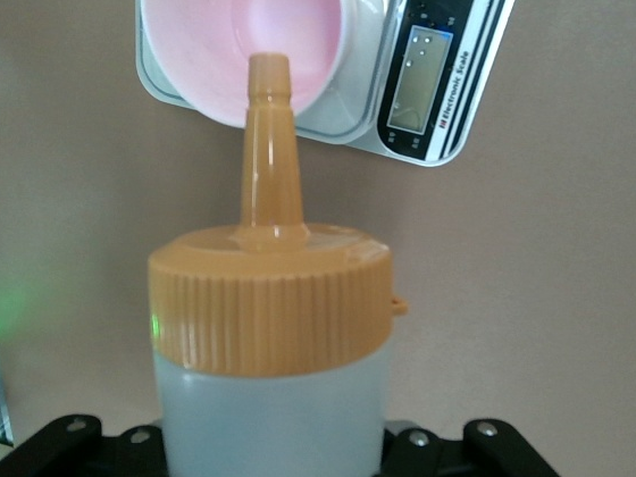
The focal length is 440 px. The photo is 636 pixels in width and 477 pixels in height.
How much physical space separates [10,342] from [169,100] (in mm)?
383

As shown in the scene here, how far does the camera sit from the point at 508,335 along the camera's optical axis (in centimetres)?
31.3

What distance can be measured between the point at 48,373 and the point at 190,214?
29.7 centimetres

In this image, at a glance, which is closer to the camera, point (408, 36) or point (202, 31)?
point (202, 31)

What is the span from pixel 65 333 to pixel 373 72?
1.332 ft

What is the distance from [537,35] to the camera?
23.3 cm

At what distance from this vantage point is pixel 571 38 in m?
0.229

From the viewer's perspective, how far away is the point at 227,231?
0.318 m

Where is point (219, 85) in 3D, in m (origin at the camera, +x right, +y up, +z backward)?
(-0.042, 0.065, -0.187)

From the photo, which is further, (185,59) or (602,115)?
(602,115)

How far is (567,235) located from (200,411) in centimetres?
26.7

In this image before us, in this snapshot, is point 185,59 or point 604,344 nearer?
point 185,59

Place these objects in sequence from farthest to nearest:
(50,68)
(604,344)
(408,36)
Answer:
(50,68) → (604,344) → (408,36)

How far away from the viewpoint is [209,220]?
0.342 m

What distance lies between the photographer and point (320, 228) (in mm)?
299

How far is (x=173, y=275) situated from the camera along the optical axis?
0.078 metres

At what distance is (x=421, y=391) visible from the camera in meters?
0.356

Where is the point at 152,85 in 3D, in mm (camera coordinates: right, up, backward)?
(-100, 93, -266)

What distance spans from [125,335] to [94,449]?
0.350 meters

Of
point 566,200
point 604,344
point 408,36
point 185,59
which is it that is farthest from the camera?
point 604,344

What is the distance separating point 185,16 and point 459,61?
13.9 cm

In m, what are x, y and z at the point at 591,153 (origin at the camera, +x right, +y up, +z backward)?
(0.158, 0.049, -0.250)

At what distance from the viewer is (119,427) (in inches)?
19.45
